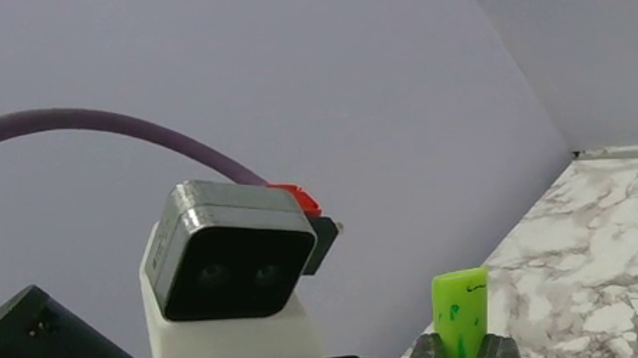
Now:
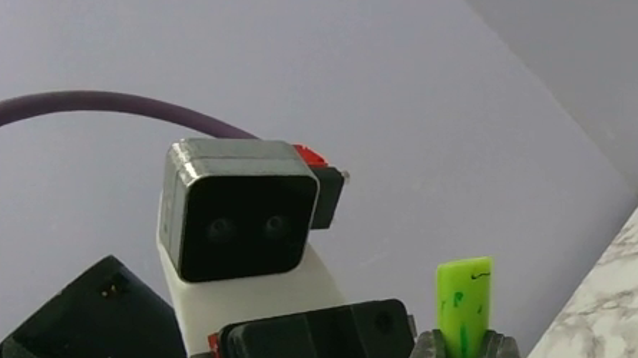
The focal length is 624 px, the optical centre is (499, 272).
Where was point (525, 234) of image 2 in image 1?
[455, 179]
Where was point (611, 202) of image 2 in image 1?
[543, 156]
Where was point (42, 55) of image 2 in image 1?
out of view
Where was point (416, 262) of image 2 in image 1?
[338, 197]
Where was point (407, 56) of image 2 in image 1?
out of view
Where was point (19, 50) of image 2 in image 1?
out of view
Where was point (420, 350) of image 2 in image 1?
on the gripper
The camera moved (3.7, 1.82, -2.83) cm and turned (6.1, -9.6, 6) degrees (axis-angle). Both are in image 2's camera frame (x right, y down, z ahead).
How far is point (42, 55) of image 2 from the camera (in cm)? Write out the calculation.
Match in image 1: out of view, so can't triangulate
Depth by eye: about 63.9 cm
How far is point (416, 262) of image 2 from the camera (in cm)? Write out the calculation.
Match in image 1: (338, 197)
Lens distortion: small
Without the rotation = (338, 197) rotated by (-6.1, 9.6, -6) degrees = (443, 276)
Disparity in x = 443 - 416 = 27 px
Pixels from centre = 443 - 499 = -56 px
Depth = (focal length * move right - pixels from centre * move ahead) / disparity = (624 * 3.7 - (-56) * (-2.83)) / 27 = (2308.8 - 158.48) / 27 = 2150.32 / 27 = 79.6 cm
